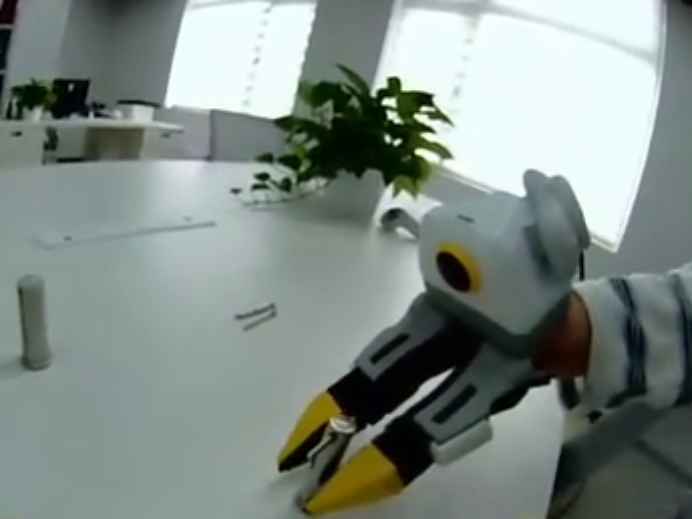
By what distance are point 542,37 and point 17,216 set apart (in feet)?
9.066

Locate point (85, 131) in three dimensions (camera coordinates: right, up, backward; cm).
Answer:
(-264.5, 150.5, -381.3)

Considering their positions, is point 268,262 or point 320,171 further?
point 320,171

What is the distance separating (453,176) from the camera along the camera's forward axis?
258.3cm

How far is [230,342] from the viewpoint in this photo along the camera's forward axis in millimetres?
344

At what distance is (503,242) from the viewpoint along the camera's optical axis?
18.0 centimetres

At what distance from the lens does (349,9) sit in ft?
9.047

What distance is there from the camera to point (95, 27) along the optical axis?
430.6 cm

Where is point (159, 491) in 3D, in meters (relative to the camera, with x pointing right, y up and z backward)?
(-0.094, -0.119, -0.182)

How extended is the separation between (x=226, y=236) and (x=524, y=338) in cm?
50.9

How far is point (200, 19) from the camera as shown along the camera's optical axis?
145.63 inches

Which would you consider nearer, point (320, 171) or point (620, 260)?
point (320, 171)

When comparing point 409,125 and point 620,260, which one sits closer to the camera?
point 409,125

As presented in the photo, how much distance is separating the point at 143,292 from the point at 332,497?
295 mm

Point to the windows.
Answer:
[534,75]

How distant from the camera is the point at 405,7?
8.596 ft

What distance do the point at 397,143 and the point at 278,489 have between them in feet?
2.930

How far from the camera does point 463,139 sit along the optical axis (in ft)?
8.416
